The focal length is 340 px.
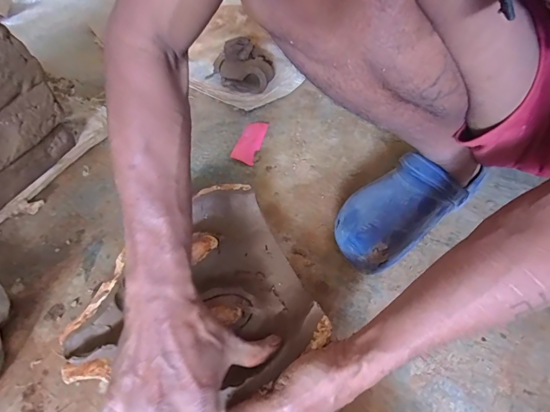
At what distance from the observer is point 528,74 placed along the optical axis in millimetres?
269

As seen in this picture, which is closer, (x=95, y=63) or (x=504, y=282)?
(x=504, y=282)

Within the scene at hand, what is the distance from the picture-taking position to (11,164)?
0.56 m

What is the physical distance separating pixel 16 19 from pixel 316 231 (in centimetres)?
123.6

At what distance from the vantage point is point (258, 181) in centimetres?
58.0

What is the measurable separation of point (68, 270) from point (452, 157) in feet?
1.77

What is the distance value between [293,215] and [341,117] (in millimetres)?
256

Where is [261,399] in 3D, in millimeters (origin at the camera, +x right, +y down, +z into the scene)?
(-11, 170, 299)

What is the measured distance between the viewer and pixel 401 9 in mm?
193

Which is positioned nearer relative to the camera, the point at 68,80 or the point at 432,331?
the point at 432,331

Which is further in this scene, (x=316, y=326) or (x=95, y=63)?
(x=95, y=63)

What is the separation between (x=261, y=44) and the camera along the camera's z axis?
0.83 m

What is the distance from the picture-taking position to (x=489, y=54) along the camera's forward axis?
0.794 feet

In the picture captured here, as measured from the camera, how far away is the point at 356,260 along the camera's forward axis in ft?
1.42

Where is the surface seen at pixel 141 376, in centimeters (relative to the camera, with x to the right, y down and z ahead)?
(-10.5, 13.6, 27.5)

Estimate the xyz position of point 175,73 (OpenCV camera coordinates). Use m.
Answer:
(-0.095, -0.127, 0.329)

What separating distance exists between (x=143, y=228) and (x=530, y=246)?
311 millimetres

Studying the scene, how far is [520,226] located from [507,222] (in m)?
0.01

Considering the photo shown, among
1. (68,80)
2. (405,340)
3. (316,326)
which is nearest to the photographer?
(405,340)

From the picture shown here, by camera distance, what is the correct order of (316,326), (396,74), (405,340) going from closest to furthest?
(396,74) → (405,340) → (316,326)

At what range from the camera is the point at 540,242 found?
25.1 centimetres

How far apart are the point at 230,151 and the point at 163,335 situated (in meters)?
0.40

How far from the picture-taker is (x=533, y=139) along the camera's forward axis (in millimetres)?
358
